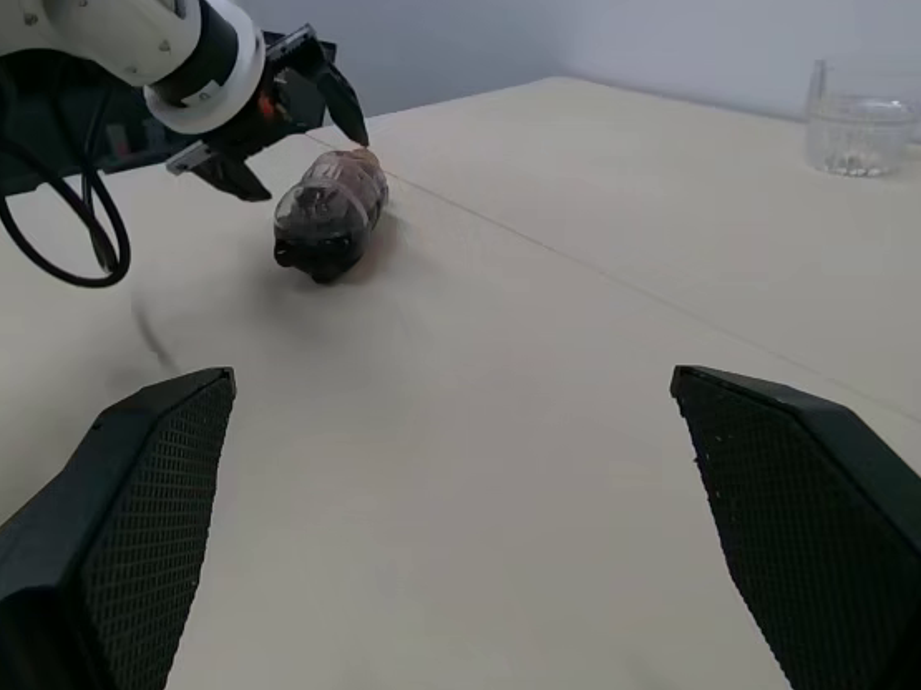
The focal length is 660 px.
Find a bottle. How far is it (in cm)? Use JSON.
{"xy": [332, 211], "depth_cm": 41.7}
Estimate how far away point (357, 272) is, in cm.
42.9
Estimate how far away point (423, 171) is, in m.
0.60
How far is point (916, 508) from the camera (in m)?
0.06
